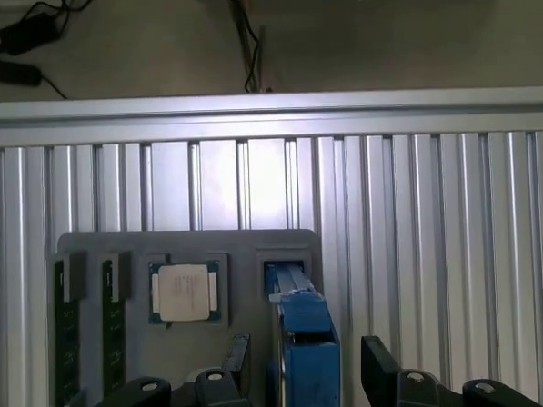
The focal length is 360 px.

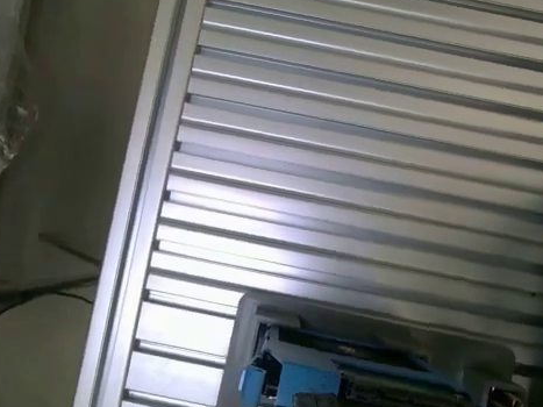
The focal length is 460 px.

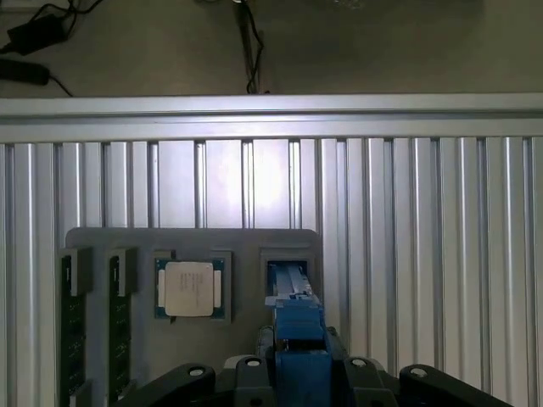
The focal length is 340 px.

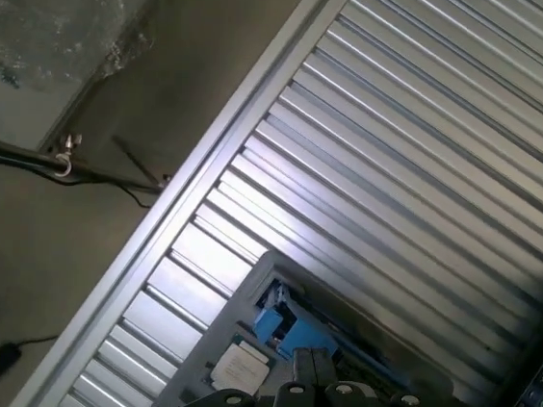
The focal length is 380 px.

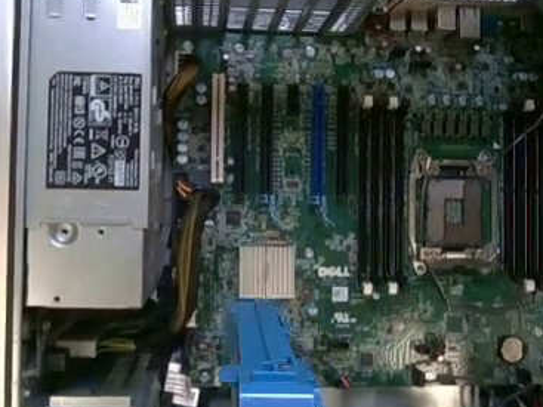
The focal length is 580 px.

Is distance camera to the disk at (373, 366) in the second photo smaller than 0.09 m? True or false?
false
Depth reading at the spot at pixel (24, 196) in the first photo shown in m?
around 0.292 m
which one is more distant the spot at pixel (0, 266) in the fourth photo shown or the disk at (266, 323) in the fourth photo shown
the spot at pixel (0, 266) in the fourth photo shown
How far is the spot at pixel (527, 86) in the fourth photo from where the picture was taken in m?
around 0.359 m
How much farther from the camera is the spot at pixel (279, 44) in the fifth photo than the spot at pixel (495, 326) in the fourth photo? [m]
0.140 m
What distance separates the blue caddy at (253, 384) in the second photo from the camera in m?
around 0.187 m
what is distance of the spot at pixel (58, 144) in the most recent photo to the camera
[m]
around 0.310 m
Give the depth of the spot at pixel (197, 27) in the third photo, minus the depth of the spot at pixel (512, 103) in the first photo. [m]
0.842 m
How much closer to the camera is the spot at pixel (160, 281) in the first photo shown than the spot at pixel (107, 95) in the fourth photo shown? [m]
0.982 m
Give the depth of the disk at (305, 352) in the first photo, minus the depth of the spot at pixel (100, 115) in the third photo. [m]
-0.149 m
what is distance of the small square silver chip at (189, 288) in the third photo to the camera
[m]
around 0.255 m
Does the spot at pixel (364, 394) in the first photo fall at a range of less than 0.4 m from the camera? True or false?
true
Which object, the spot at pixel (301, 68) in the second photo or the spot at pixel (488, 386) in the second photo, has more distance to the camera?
the spot at pixel (301, 68) in the second photo
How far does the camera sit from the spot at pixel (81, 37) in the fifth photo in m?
around 0.314 m
